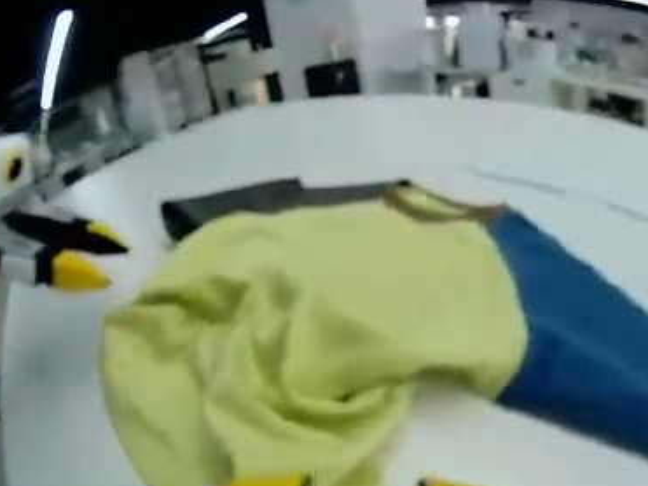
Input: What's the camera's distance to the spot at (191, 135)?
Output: About 134.0 cm.
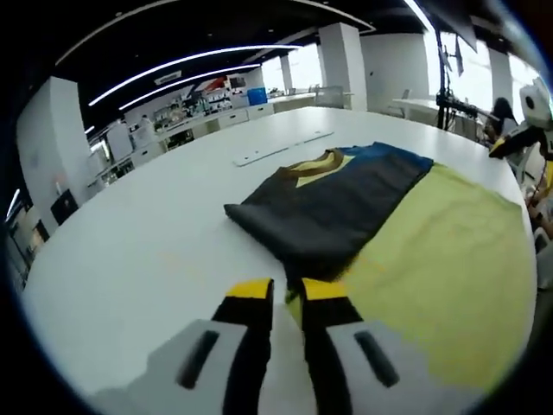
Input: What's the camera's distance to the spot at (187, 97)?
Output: About 501.0 cm.
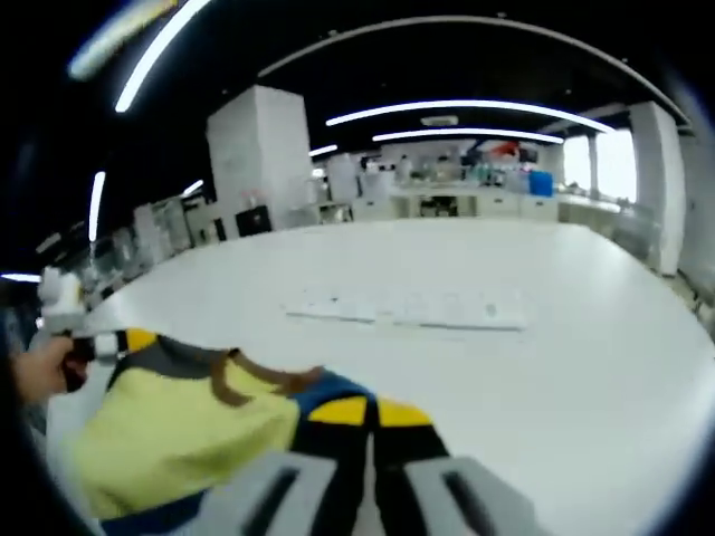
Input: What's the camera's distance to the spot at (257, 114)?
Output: About 189.1 cm.
